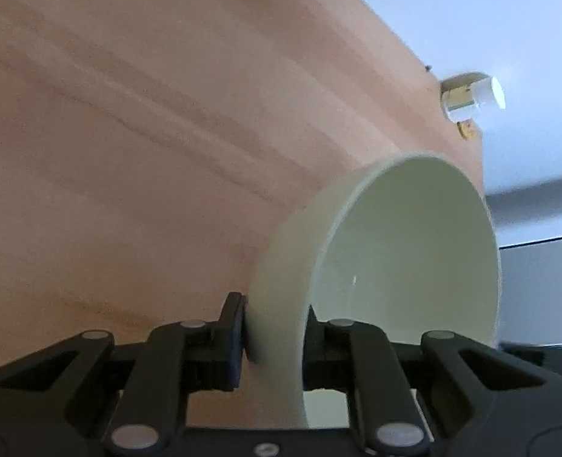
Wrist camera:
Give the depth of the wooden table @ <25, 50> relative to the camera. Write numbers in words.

Twenty centimetres.

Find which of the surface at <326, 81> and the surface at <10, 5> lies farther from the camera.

The surface at <326, 81>.

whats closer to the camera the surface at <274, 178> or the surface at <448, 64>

The surface at <274, 178>.

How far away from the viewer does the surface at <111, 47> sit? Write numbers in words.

Twenty-three centimetres.

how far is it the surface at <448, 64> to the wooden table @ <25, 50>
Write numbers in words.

Forty-three centimetres.

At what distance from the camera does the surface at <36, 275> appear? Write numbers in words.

Twenty centimetres.

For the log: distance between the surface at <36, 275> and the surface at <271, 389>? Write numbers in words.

Fourteen centimetres.

